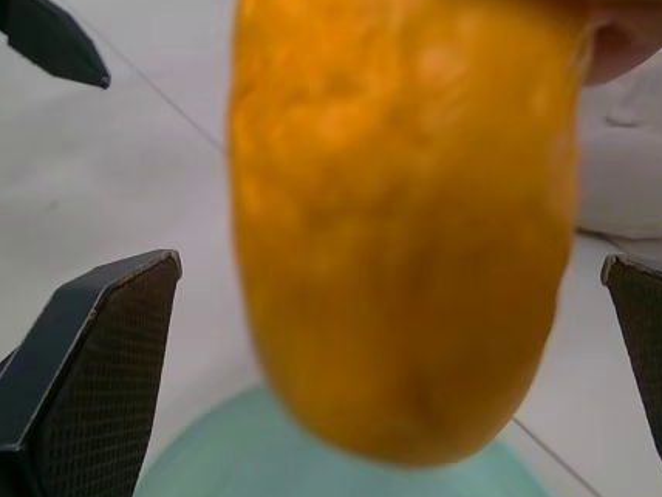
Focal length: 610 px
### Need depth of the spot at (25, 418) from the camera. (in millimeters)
approximately 58 millimeters

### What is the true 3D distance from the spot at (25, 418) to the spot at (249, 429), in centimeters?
approximately 22.9 centimeters

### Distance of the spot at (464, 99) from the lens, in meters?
approximately 0.073 meters

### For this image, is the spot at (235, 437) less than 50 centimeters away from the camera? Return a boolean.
true

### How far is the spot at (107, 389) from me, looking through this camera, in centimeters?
approximately 7.2 centimeters

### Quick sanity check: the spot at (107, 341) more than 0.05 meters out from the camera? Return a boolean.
true

